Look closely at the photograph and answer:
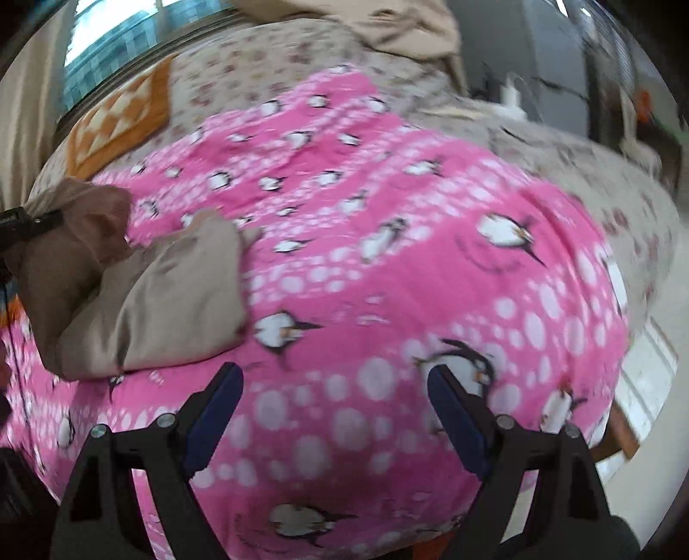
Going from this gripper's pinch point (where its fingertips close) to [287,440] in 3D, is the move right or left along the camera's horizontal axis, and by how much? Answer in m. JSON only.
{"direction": "left", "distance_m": 0.024}

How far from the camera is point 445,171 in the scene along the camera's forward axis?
229mm

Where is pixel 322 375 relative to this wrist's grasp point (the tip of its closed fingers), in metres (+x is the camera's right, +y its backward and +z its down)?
(-0.007, -0.011, 0.008)

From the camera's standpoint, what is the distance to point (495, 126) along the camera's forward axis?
0.319 m

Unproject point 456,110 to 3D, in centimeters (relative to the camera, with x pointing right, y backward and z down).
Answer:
(28.7, -45.2, -42.5)

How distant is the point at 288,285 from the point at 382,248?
0.272ft

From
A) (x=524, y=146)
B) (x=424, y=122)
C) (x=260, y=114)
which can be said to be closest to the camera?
(x=524, y=146)

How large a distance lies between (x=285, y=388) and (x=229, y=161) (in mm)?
491

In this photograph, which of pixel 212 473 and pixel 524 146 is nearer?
pixel 212 473

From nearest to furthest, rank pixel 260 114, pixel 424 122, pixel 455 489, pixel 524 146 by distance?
pixel 455 489, pixel 524 146, pixel 424 122, pixel 260 114

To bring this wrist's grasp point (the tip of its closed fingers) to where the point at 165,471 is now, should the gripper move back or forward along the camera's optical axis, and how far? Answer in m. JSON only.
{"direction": "back", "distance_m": 0.084}

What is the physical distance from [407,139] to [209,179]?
386mm

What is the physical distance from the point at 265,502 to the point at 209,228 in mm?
317

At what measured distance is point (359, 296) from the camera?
0.613ft

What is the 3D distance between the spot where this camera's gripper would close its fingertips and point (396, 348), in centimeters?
3.6

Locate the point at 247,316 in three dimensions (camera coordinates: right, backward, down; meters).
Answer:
(-0.064, -0.190, 0.017)

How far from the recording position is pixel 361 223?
0.940 ft

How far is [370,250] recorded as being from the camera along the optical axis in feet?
0.720

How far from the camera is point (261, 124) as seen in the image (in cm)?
46.5

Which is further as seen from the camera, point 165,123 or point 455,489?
point 165,123

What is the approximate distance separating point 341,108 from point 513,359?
1.718 ft

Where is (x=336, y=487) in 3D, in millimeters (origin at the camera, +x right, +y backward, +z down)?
(2, -112, 101)

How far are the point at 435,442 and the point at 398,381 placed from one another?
3.9 centimetres

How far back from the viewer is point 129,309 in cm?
18.4

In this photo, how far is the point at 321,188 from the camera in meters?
0.421

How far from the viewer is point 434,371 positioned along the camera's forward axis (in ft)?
0.333

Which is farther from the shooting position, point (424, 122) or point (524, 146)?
point (424, 122)
